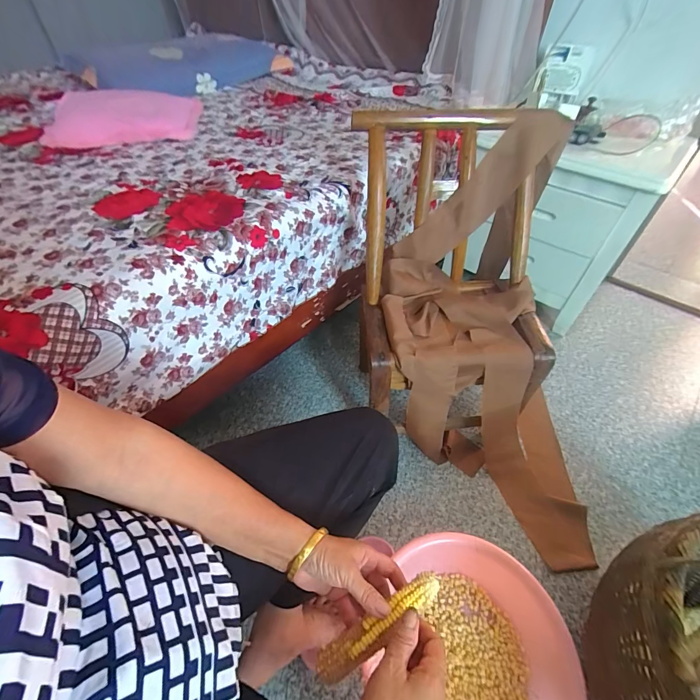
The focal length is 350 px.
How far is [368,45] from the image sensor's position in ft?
4.05

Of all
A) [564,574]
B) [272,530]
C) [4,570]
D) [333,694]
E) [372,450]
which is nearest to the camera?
[4,570]

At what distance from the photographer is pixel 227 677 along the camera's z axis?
10.53 inches

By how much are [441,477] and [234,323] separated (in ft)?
1.89

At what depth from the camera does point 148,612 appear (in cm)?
25.1

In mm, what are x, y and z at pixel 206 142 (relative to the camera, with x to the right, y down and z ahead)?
(-381, -552, 911)

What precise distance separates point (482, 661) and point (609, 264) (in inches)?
38.48

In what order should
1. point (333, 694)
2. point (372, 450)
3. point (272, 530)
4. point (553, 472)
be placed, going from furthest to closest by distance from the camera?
point (553, 472) > point (333, 694) > point (372, 450) > point (272, 530)

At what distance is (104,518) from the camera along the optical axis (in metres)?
0.30

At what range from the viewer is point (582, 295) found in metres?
1.05

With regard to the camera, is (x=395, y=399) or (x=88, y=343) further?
(x=395, y=399)

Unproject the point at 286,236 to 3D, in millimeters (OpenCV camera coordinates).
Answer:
(-126, -225, 680)

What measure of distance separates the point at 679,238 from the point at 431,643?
1.87 meters

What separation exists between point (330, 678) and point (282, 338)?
614mm

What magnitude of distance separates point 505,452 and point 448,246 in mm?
489

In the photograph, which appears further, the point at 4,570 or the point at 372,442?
the point at 372,442

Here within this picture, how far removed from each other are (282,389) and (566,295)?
34.78 inches

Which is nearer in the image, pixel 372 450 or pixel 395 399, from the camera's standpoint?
pixel 372 450

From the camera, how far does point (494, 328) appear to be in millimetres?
713

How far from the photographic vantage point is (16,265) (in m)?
0.54

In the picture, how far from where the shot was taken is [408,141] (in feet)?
2.96

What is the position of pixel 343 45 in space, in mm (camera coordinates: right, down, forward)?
(-26, -1131, 1274)

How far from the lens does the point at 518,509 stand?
2.514 ft
